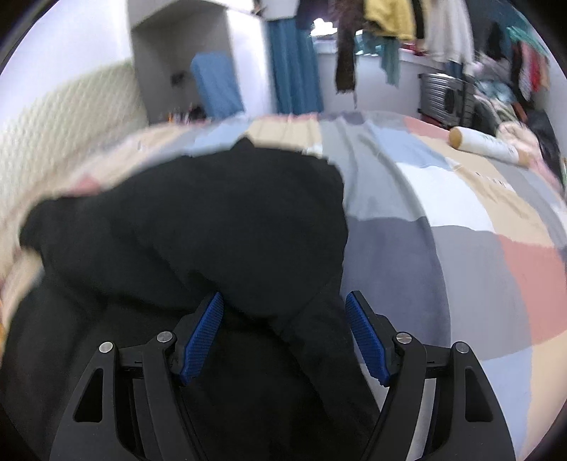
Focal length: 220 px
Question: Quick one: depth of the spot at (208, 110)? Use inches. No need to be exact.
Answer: 34 in.

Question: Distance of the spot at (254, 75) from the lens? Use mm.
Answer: 1226 mm.

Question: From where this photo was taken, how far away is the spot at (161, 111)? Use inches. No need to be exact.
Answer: 40 in.

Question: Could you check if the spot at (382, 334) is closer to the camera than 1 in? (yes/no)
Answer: No.

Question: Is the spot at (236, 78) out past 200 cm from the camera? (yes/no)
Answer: No.

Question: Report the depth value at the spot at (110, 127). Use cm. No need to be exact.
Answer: 69 cm.

